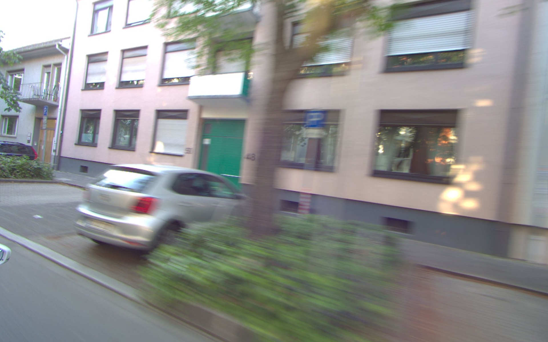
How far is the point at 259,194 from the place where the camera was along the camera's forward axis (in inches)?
126

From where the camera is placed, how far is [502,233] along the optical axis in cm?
674

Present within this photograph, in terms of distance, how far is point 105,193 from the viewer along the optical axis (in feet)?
13.7

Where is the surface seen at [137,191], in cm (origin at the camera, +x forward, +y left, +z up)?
(401, 196, -17)

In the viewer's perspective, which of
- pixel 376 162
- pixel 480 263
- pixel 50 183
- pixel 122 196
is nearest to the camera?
pixel 122 196

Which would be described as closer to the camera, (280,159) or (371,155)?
(280,159)

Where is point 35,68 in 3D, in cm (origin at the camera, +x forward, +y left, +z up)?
(1894, 1610, 712)

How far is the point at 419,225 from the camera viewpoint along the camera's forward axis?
7765mm

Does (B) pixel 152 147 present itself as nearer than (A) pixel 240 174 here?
No

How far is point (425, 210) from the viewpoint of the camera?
770 centimetres

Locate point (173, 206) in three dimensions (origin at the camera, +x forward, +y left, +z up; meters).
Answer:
(4.35, 1.58, -0.42)

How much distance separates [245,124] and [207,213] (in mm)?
6440

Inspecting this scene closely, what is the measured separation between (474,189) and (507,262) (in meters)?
1.77

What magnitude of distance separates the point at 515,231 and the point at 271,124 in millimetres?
7156

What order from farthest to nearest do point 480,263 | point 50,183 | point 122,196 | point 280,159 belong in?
point 50,183, point 480,263, point 122,196, point 280,159

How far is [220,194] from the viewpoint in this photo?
566 centimetres

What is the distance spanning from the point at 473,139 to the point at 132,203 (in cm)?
794

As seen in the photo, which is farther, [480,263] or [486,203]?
[486,203]

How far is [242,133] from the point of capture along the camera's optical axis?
36.1 ft

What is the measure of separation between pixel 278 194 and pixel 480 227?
6.56m

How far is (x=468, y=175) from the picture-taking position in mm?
7287

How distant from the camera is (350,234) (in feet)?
17.1

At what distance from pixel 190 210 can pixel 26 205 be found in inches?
223
